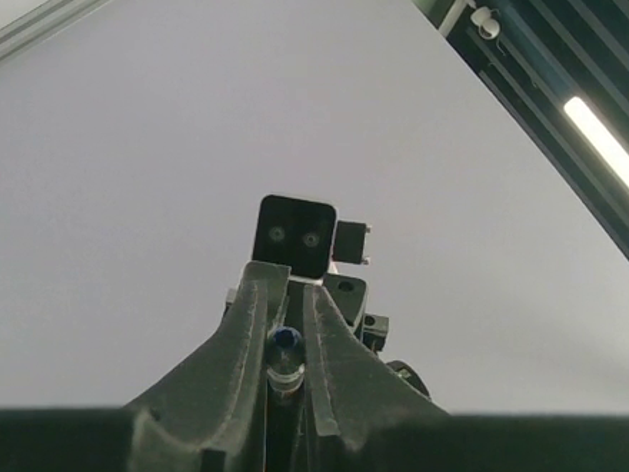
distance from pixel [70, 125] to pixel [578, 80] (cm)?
233.7 cm

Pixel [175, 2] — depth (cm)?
90.0 cm

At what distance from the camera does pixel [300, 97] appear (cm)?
88.8 cm

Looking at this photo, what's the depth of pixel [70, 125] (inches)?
33.5 in

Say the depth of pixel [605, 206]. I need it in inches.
109.9 in

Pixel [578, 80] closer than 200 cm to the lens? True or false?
false

